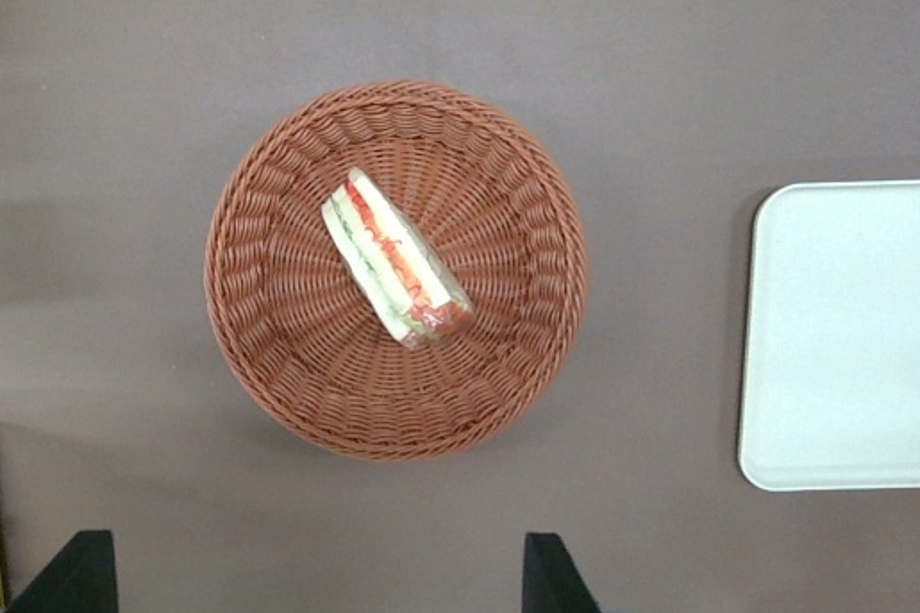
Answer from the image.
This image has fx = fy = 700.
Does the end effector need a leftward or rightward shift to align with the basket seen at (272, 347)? left
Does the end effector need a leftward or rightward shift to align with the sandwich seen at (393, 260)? right
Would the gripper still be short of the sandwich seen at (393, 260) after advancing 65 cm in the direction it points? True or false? False
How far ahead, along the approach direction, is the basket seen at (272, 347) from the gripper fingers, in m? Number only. 0.414
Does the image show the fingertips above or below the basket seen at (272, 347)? Below
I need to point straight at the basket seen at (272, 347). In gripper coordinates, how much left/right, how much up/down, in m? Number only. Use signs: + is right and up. -0.072, -0.039
